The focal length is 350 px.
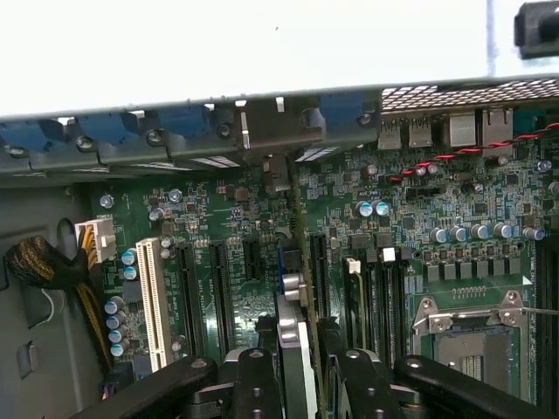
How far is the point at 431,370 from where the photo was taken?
9.7 centimetres

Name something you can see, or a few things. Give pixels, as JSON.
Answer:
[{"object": "card", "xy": [294, 340]}]

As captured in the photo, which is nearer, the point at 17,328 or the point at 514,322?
the point at 17,328

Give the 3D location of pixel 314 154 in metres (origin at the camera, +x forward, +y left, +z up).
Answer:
(0.147, -0.015, 0.025)

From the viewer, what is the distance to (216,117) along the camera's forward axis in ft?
0.325

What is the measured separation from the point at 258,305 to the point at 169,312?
5.6 cm

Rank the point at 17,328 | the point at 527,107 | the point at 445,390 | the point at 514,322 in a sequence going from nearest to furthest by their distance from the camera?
the point at 445,390 → the point at 17,328 → the point at 527,107 → the point at 514,322

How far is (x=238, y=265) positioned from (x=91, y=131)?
0.455 ft

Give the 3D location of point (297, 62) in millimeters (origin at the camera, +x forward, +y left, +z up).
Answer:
(58, -3, 26)

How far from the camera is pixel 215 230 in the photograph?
0.211m

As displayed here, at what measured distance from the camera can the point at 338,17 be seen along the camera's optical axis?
0.058 metres

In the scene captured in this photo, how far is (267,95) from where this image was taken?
60mm

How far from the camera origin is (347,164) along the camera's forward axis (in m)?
0.210

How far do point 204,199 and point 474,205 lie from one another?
0.550 ft

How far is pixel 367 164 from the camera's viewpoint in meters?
0.210

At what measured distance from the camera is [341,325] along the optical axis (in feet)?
0.715

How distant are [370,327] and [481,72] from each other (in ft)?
0.612

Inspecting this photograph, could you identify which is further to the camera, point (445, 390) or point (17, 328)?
point (17, 328)
